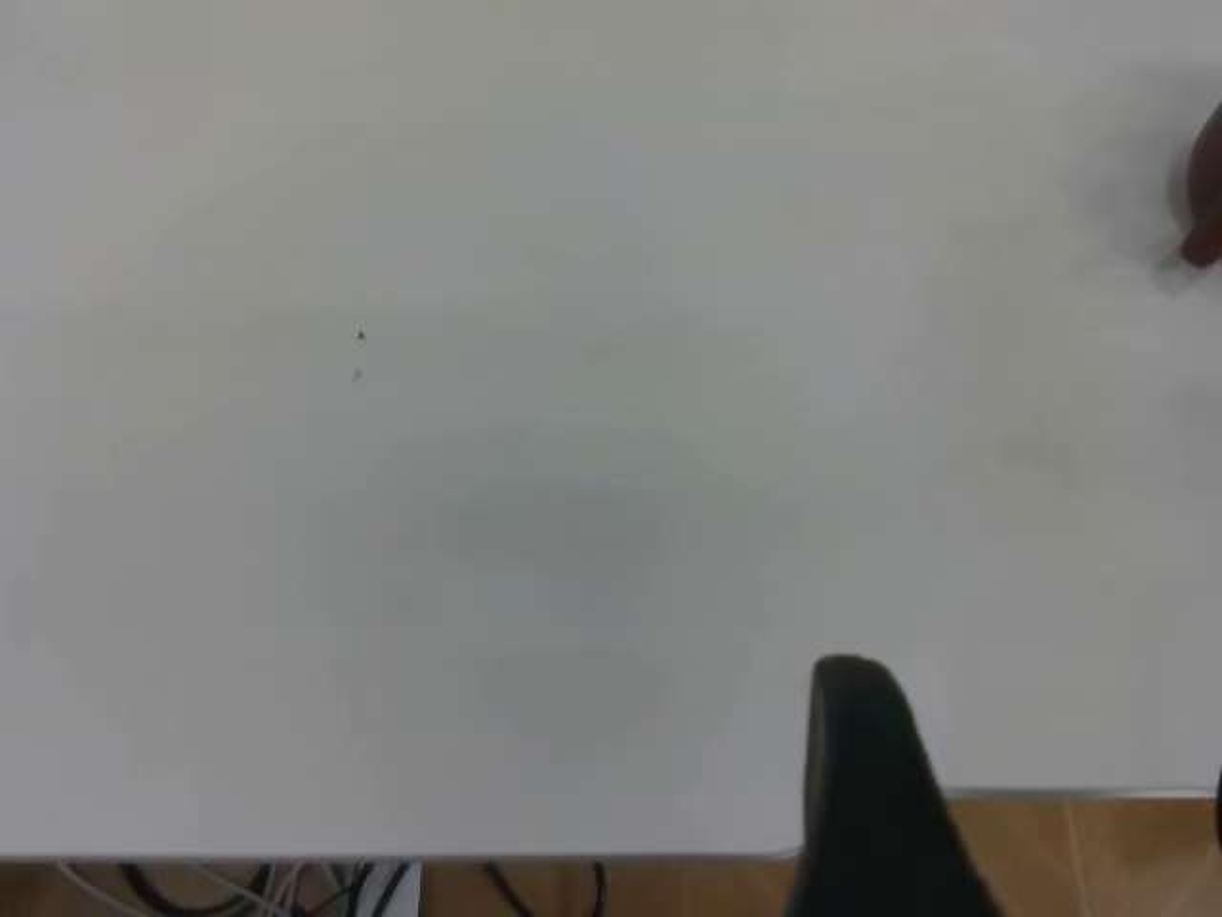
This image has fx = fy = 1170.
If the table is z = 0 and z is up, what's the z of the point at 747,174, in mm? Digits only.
0
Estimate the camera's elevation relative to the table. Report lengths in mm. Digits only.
479
